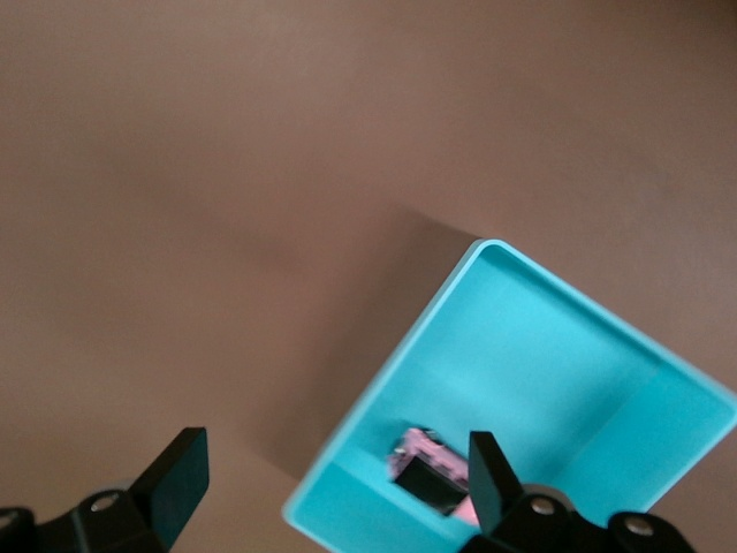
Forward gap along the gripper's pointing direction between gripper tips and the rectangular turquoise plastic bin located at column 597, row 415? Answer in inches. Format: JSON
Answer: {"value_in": 10.6}
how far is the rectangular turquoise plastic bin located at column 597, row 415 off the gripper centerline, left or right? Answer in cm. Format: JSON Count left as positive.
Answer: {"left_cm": -24.0}
